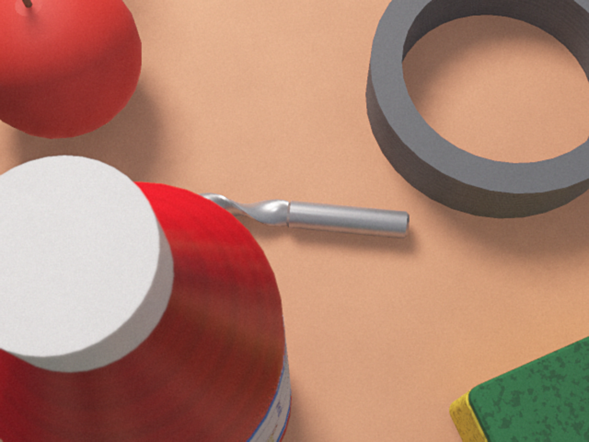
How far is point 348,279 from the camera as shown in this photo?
0.27 m

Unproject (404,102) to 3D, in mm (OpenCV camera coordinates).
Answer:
(38, -41, 271)

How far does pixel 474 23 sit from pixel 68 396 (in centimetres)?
23.8

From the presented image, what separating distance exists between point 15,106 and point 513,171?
16.7 centimetres

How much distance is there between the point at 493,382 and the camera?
0.22 meters

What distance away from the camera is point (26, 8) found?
0.815 feet

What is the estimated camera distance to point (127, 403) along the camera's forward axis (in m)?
0.13

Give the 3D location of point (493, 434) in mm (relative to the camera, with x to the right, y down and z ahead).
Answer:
(56, 60, 218)

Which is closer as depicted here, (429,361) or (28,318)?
(28,318)

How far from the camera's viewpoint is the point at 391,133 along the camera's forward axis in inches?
10.70

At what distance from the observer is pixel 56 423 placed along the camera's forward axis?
134mm

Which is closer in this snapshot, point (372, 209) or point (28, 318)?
point (28, 318)

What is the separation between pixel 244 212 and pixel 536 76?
126 mm

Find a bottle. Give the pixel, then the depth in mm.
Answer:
[112,296], 108 mm

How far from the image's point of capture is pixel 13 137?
295mm

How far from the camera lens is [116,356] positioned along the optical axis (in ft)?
0.38

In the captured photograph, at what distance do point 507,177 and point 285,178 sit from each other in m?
0.08

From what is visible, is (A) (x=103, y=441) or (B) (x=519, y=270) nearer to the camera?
(A) (x=103, y=441)
